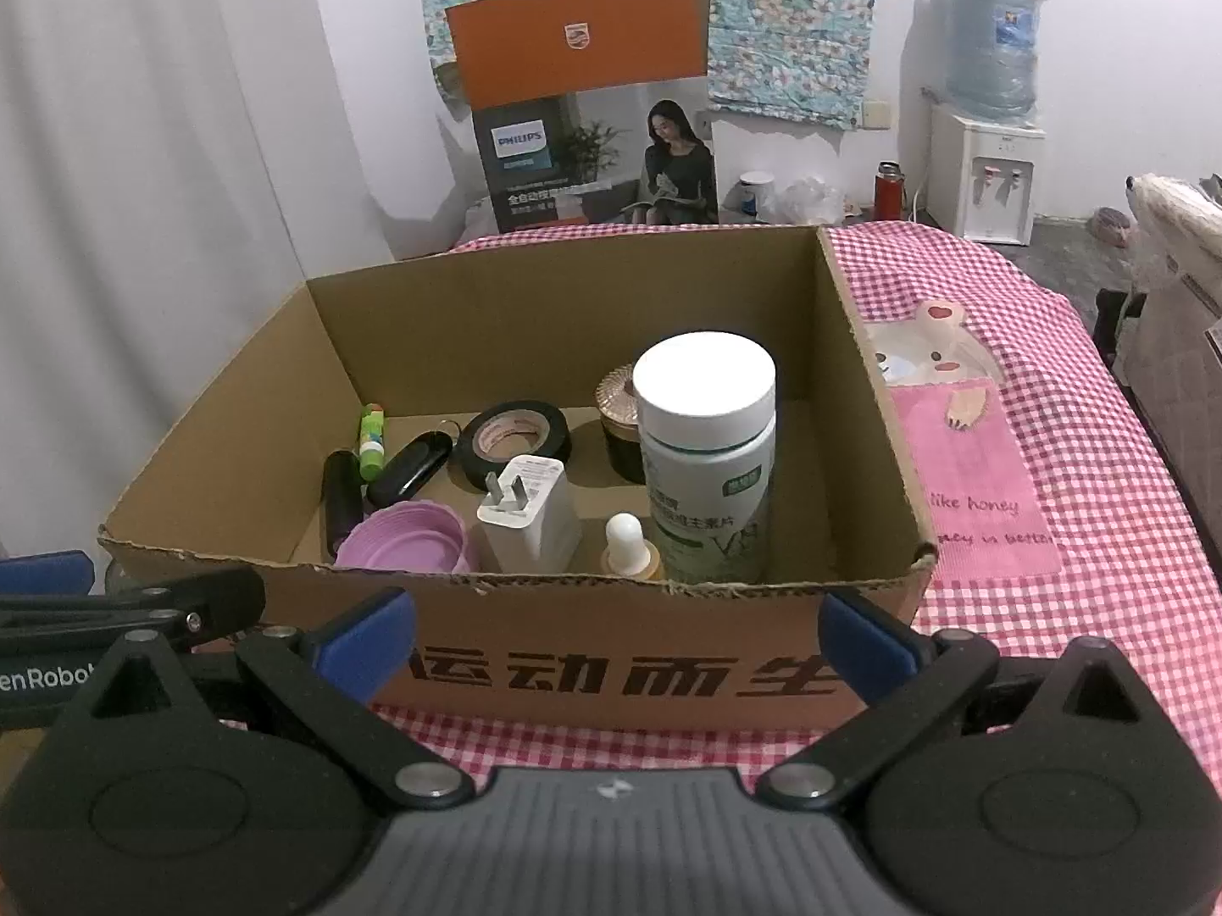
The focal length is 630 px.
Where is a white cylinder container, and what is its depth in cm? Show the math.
Location: (702, 388)
Edge pixels: (643, 458), (772, 456)
Size in the image = √((772 − 643)² + (458 − 456)²) = 129 px
True size ≈ 4.6 cm
Depth = focal length × true size / size in the image = 630 × 4.6 / 129 = 22.5 cm
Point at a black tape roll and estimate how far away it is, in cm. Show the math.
Location: (528, 427)
Edge pixels: (456, 458), (565, 421)
Size in the image = √((565 − 456)² + (458 − 421)²) = 115 px
True size ≈ 6.7 cm
Depth = focal length × true size / size in the image = 630 × 6.7 / 115 = 36.7 cm
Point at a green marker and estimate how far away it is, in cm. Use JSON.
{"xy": [373, 419], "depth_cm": 40.2}
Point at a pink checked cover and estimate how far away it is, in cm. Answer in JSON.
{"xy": [1135, 580], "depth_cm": 23.4}
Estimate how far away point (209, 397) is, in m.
0.277
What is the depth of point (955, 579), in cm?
26.3
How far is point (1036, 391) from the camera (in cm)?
33.7
